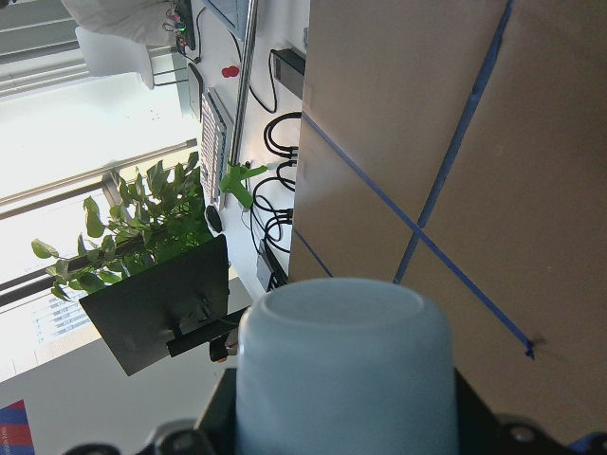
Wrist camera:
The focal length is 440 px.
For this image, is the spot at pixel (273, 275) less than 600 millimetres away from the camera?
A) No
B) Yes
A) No
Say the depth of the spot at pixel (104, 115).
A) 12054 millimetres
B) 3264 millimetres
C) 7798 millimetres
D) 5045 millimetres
B) 3264 millimetres
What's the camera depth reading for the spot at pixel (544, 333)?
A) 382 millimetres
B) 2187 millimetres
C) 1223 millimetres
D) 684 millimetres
A) 382 millimetres
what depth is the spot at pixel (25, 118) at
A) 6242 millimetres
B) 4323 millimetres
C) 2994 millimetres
C) 2994 millimetres
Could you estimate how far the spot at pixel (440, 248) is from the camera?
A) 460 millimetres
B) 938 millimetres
A) 460 millimetres
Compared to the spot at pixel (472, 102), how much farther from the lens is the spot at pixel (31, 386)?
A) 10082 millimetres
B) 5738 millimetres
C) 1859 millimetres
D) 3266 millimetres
C) 1859 millimetres
